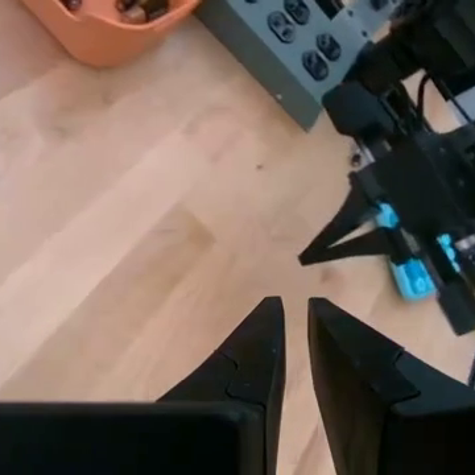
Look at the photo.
My fingers reach the orange bin @ (103, 41) once I move 4.9 in left, 3.4 in up and 9.6 in forward.
